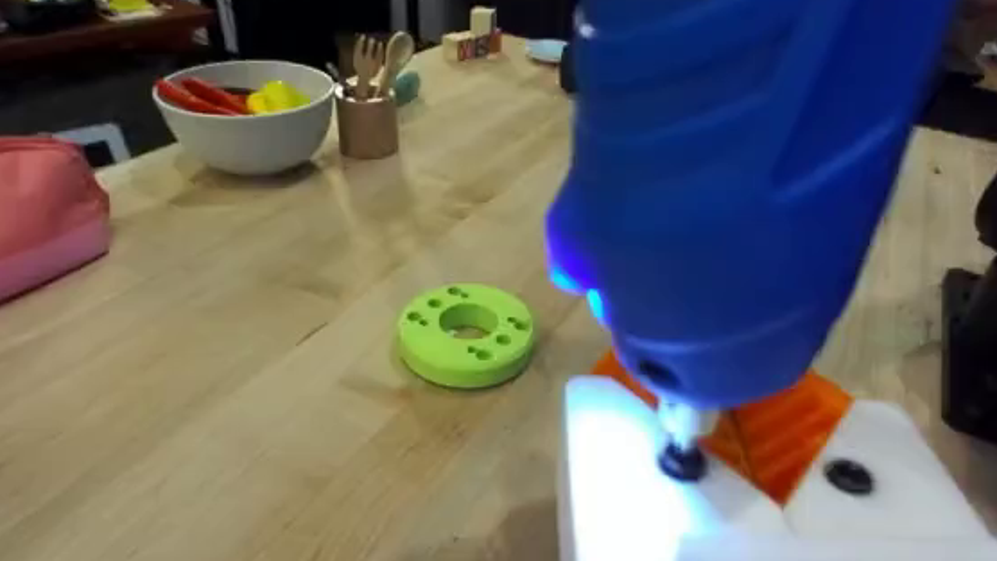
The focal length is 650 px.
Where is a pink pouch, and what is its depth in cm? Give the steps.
Position in the image: (29, 215)
Edge pixels: (38, 135), (38, 285)
Size in pixels = 285 − 135 = 150 px
True size ≈ 10.9 cm
Depth = focal length × true size ÷ size in pixels = 650 × 10.9 ÷ 150 = 47.2 cm
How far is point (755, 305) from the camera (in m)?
0.109
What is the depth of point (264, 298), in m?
0.457
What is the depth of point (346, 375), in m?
0.402
